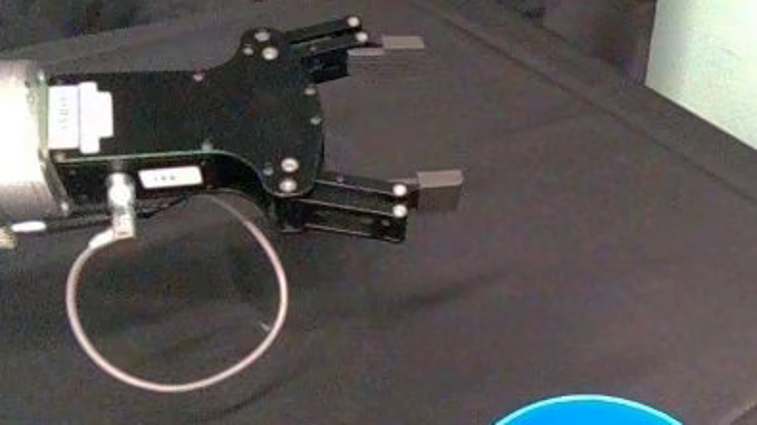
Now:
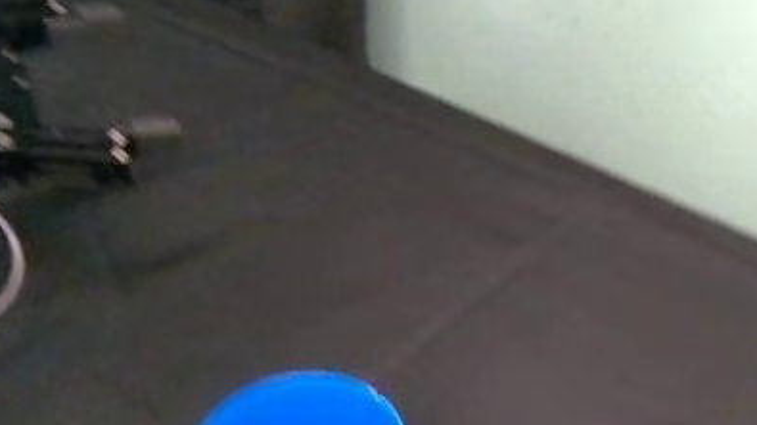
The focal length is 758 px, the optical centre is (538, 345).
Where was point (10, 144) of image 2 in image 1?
[293, 189]
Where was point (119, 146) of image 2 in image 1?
[400, 198]
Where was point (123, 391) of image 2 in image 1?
out of view
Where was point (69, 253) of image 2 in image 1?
[333, 277]
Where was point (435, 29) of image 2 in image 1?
[721, 42]
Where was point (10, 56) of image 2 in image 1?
[309, 89]
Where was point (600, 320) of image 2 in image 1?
out of view
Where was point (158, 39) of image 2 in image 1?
[444, 42]
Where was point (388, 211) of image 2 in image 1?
[662, 269]
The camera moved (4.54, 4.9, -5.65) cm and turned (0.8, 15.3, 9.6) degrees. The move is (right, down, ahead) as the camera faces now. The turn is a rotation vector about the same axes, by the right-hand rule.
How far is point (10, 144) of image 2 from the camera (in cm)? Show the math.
Match in image 1: (293, 189)
Lens distortion: small
Without the rotation = (293, 189) rotated by (-0.8, -15.3, -9.6) degrees = (17, 246)
Disparity in y = 246 - 144 = 102 px
Pixels from centre = 246 - 345 = -99 px
Depth = (focal length * move down - pixels from centre * move ahead) / disparity = (758 * 4.9 - (-99) * (-5.65)) / 102 = (3714.2 - 559.35) / 102 = 3154.85 / 102 = 30.9 cm
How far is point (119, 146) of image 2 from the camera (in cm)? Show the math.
Match in image 1: (400, 198)
Lens distortion: small
Without the rotation = (400, 198) rotated by (-0.8, -15.3, -9.6) degrees = (151, 241)
Disparity in y = 241 - 146 = 95 px
Pixels from centre = 241 - 345 = -104 px
Depth = (focal length * move down - pixels from centre * move ahead) / disparity = (758 * 4.9 - (-104) * (-5.65)) / 95 = (3714.2 - 587.6) / 95 = 3126.6 / 95 = 32.9 cm
